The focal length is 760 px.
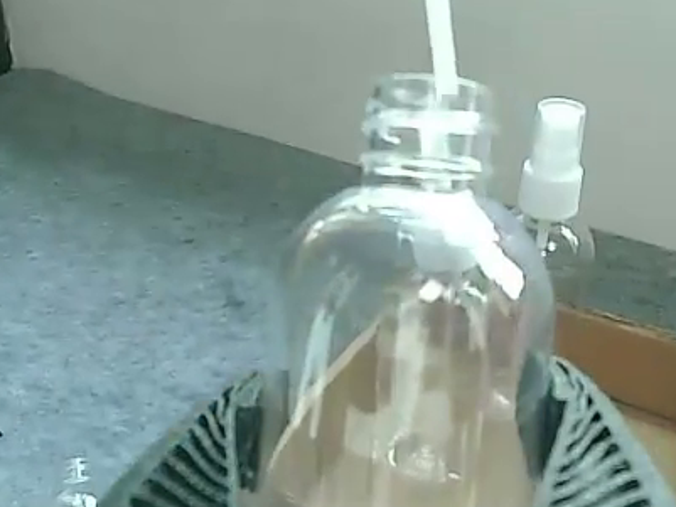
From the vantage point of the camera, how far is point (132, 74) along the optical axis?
0.681 meters

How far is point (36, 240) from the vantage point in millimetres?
474

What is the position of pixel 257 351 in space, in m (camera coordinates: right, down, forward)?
(-0.038, 0.047, 0.375)

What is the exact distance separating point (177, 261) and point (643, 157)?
0.286 meters

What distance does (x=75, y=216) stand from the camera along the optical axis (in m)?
0.500

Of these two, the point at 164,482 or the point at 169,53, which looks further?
the point at 169,53

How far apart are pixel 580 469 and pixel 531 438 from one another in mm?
16

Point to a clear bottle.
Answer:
(408,272)

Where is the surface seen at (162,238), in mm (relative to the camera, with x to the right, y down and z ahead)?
(-105, -9, 474)

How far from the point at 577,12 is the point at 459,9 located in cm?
7.8

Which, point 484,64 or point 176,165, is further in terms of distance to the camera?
point 176,165

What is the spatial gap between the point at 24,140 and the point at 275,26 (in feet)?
0.684

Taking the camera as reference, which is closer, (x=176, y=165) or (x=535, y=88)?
(x=535, y=88)

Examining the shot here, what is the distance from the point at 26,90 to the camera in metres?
0.708

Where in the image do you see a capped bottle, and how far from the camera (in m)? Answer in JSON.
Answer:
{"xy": [552, 192], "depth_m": 0.269}

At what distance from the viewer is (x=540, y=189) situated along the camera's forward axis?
269 millimetres

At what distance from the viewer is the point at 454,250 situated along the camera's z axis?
0.124 m

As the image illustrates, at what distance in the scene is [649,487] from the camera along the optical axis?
0.340 ft

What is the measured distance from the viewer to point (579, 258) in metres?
0.297
